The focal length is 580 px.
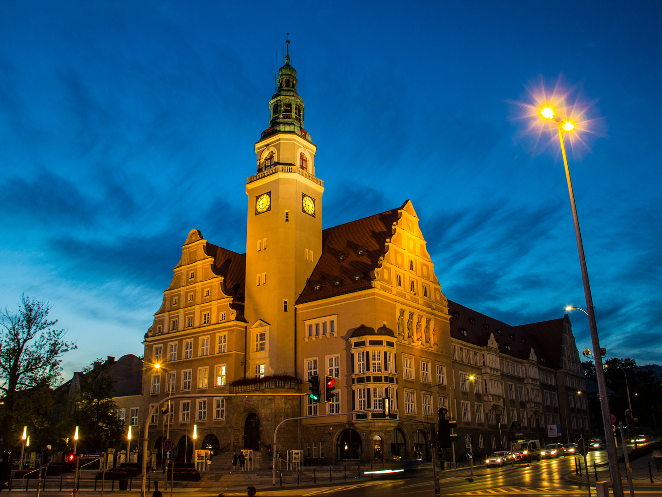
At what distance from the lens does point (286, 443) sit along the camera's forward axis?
54118mm

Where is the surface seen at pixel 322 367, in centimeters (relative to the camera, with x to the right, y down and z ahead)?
(-83, 1157, 5619)

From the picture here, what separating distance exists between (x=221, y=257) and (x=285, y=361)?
17.4 m

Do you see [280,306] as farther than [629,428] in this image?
Yes

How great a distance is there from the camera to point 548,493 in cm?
2693

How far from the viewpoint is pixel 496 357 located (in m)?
78.1

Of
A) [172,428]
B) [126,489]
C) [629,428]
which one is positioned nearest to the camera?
[629,428]

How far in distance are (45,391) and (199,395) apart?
21.6m

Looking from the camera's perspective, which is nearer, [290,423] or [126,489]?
[126,489]

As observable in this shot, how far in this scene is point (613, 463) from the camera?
55.1 ft

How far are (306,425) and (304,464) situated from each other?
3571 millimetres

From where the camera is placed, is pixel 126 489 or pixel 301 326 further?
pixel 301 326

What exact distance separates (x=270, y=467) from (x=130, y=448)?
23642 millimetres

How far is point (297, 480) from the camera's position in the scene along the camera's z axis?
125ft

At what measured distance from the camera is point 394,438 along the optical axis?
52062mm

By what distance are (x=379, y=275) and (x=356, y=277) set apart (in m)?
2.43

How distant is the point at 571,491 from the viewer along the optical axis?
28.0 metres

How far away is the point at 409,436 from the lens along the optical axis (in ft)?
175

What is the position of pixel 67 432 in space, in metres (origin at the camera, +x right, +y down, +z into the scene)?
(-23.11, 16.13, 50.82)

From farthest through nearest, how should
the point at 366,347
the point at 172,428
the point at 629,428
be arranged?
the point at 172,428 → the point at 366,347 → the point at 629,428

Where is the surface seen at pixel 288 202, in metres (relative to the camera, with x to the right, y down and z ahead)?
(-4.59, -4.99, 63.03)

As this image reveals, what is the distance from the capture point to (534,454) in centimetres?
6119

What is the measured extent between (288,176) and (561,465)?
38.7 m
